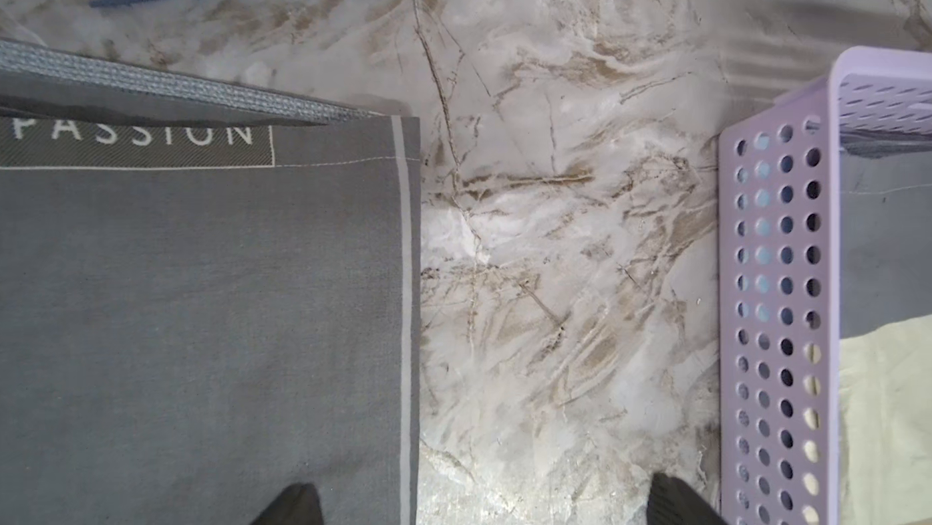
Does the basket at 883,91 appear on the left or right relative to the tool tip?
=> right
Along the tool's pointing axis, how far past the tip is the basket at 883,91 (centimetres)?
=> 16.2
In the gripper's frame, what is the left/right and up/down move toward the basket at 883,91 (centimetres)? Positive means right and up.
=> 19.2, 5.0
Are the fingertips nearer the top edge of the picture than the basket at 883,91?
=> no
